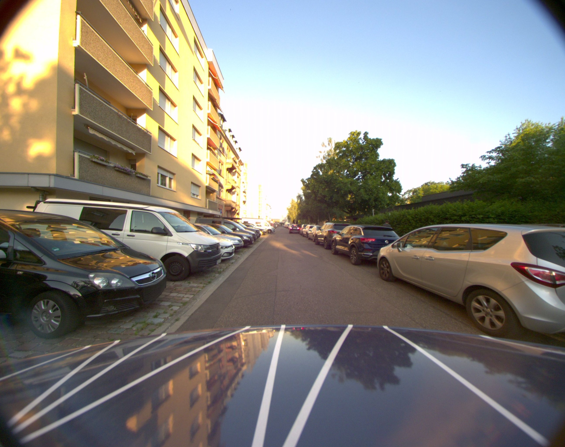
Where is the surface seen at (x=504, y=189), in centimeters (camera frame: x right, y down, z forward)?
(1084, -178, 974)

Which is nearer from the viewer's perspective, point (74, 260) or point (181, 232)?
point (74, 260)

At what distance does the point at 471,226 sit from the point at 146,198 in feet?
54.0

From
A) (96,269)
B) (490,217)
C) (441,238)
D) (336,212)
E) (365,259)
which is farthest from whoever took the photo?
(336,212)

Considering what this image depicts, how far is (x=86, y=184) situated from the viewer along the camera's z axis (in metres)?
8.38

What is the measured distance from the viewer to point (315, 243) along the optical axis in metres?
15.1

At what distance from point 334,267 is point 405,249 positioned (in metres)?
3.22

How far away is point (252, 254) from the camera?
36.5 ft

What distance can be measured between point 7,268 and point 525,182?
48.8 feet

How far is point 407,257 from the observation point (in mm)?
4557

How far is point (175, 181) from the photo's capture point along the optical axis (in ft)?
52.5

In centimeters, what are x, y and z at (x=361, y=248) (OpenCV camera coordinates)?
(274, 78, 696)

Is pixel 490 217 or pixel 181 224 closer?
pixel 181 224

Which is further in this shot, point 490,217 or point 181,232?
point 490,217

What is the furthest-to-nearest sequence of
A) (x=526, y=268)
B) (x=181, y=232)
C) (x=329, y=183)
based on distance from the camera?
1. (x=329, y=183)
2. (x=181, y=232)
3. (x=526, y=268)

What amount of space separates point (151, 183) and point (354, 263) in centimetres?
1338

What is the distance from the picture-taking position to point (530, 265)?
243 cm

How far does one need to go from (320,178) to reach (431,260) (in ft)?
65.0

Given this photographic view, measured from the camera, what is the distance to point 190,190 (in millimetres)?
18602

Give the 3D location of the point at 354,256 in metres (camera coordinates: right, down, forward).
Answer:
(2.65, 1.14, 7.41)

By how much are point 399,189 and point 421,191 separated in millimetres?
61469

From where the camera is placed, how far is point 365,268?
7693 millimetres

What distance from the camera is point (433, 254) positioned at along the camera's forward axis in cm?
385
